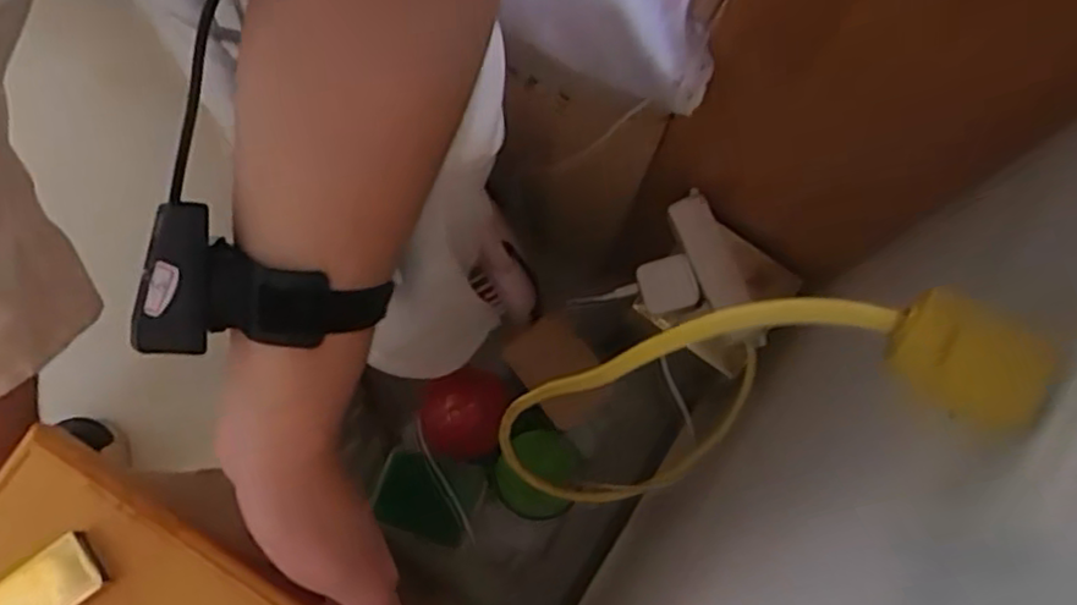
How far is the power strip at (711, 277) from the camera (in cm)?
60.6
